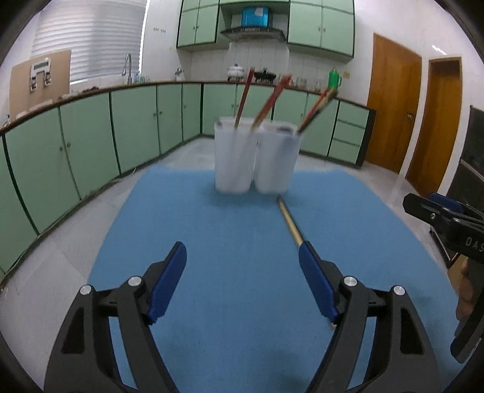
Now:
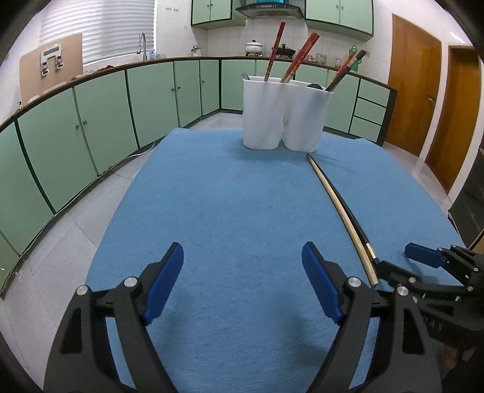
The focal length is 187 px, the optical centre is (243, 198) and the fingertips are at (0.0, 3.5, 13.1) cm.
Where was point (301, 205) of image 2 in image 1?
[267, 253]
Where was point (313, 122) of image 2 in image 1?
[283, 166]
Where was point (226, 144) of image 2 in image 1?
[199, 186]
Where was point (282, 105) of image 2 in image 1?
[252, 151]
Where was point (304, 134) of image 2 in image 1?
[274, 178]
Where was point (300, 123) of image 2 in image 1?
[270, 168]
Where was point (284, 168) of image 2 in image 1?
[254, 214]
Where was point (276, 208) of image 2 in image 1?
[243, 256]
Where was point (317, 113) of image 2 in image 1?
[287, 158]
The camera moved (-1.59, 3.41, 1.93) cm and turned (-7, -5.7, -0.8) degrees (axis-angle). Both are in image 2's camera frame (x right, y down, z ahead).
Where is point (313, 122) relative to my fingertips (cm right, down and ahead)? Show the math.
Match in image 1: (283, 166)
Lens distortion: too large to triangulate
Depth by eye ≈ 27.8 cm
Right of the camera ≈ 11.8 cm
Down from the camera ≈ -12.8 cm
From the fingertips = (right, down, depth) - fingertips = (11.8, -12.8, 27.8) - (0.0, 3.5, 13.1) = (11.8, -16.3, 14.7) cm
Between the fingers? no
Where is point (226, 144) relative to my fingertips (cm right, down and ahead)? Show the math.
Match in image 1: (199, 186)
Lens distortion: too large to triangulate
Depth by eye ≈ 33.6 cm
Right of the camera ≈ -3.1 cm
Down from the camera ≈ -10.1 cm
From the fingertips = (right, down, depth) - fingertips = (-3.1, -10.1, 33.6) - (0.0, 3.5, 13.1) = (-3.1, -13.6, 20.5) cm
Between the fingers? no
